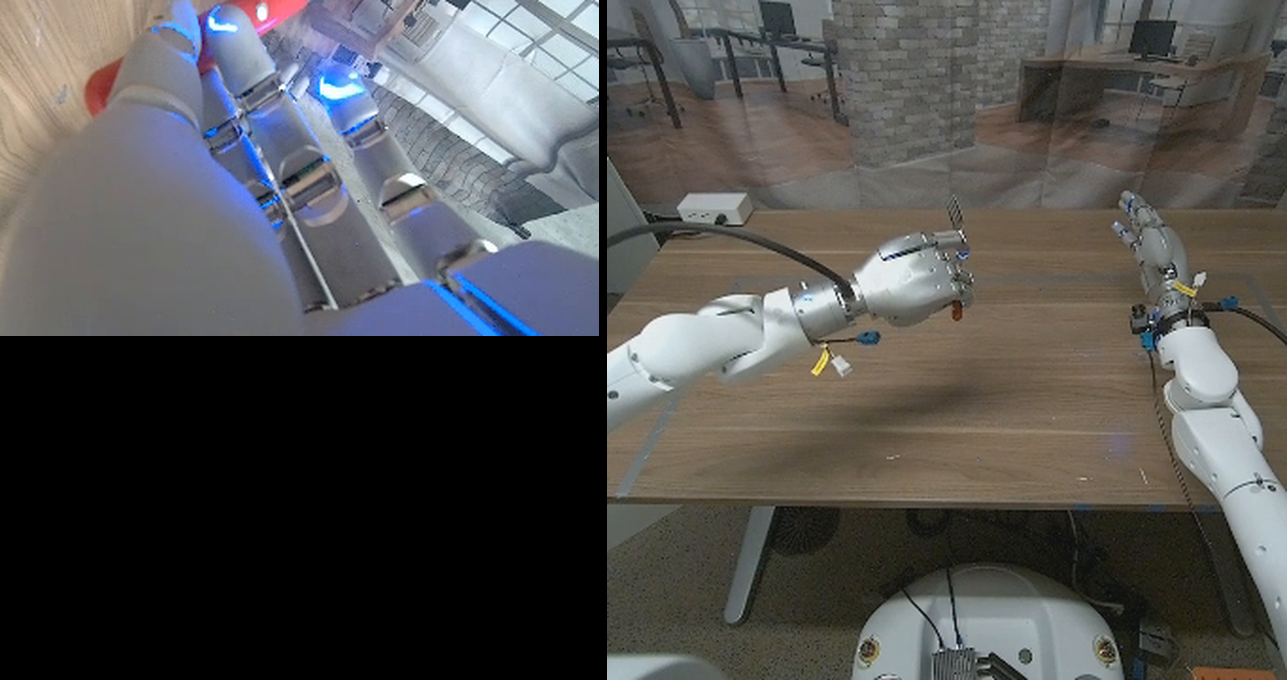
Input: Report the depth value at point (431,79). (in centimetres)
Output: 85 cm.
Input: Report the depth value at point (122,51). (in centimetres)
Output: 50 cm.
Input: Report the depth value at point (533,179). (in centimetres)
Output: 96 cm.
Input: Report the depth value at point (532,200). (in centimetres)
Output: 101 cm.
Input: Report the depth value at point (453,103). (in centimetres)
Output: 88 cm.
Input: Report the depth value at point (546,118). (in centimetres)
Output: 84 cm.
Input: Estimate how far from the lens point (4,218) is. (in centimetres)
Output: 41 cm.
